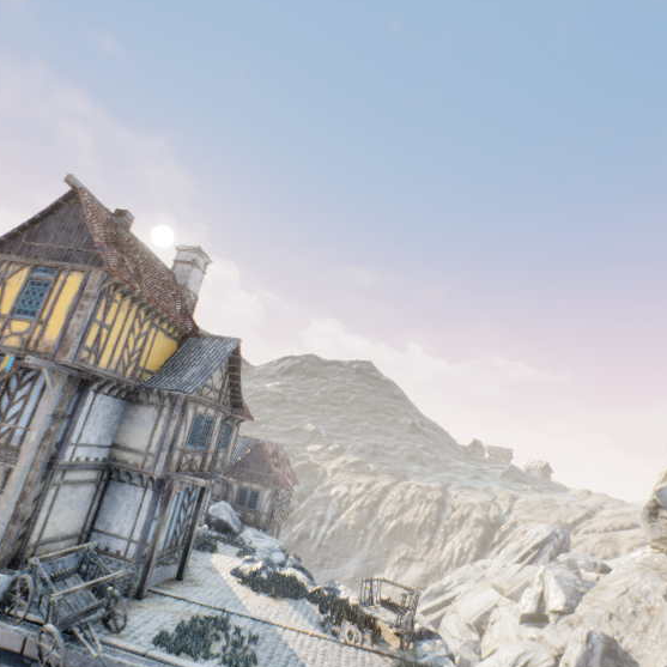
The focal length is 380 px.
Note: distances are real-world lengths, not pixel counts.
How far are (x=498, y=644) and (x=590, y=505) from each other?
43398 mm

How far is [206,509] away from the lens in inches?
837

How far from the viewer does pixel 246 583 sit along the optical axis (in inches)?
648

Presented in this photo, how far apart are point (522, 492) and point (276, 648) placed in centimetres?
7438

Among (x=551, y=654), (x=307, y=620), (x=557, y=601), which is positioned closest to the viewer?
(x=307, y=620)

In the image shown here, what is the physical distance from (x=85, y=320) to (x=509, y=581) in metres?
43.0

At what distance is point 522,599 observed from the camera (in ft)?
107

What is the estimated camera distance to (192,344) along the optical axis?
17285mm

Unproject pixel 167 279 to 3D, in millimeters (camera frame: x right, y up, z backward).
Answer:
(-7814, 2520, -17781)

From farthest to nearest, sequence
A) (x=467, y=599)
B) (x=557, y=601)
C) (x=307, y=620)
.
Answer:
(x=467, y=599) → (x=557, y=601) → (x=307, y=620)

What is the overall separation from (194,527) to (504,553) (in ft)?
131

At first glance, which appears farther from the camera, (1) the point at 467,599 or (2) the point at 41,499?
(1) the point at 467,599

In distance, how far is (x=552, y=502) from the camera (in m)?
63.7

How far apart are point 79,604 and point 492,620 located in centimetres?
3545

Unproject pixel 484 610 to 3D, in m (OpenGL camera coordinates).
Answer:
(13.56, -24.93, -35.13)

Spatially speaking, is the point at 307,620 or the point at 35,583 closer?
the point at 35,583

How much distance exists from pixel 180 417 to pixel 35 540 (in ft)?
17.8

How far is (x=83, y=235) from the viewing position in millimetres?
12626

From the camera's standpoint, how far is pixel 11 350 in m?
11.3

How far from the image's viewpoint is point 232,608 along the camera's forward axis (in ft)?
45.4

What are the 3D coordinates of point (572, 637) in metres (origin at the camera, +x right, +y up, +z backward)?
(15.86, -20.18, -26.00)

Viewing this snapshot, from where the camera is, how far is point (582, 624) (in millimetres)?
27978
